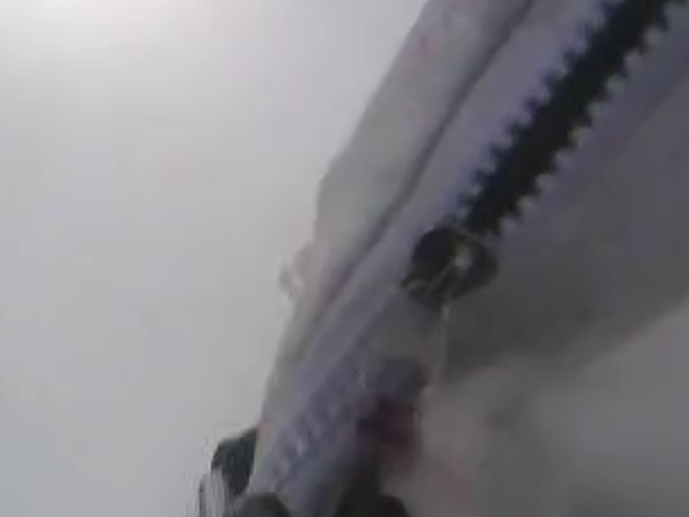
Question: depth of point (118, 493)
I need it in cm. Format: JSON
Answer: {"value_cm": 35.2}

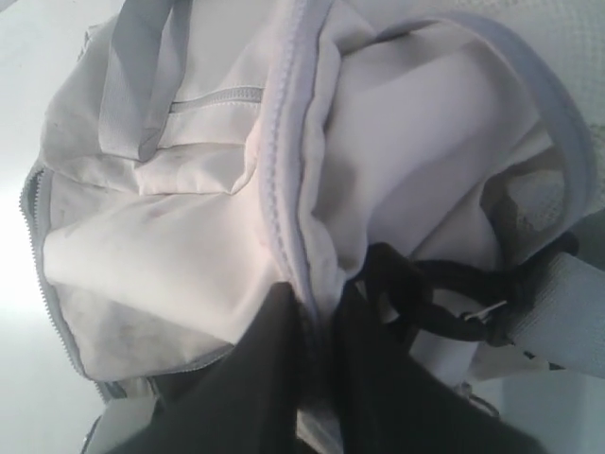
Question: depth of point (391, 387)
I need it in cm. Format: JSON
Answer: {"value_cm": 7.2}

